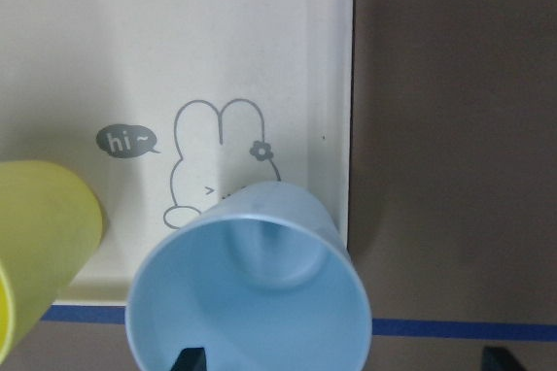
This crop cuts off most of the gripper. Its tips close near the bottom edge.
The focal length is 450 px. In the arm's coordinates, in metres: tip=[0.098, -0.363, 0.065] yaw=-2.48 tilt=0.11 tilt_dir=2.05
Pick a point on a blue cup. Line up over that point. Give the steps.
Blue cup: at (256, 285)
Where the gripper would land: (348, 356)
Gap right in the image ≈ -0.042 m
Gap up in the image ≈ 0.003 m
Image right, in the arm's axes = (cos(yaw), sin(yaw)) = (cos(-2.48), sin(-2.48)) = (-0.789, -0.614)
Image up, in the arm's axes = (-sin(yaw), cos(yaw)) = (0.614, -0.789)
Move = gap right × image right + gap up × image up = -0.042 × (-0.789, -0.614) + 0.003 × (0.614, -0.789) = (0.035, 0.023) m
New position = tip + move = (0.098, -0.363) + (0.035, 0.023) = (0.133, -0.340) m
Distance to move = √(0.035² + 0.023²) = 0.042 m
Lined up already (within 0.02 m)? 0.042 ≥ 0.02, so no
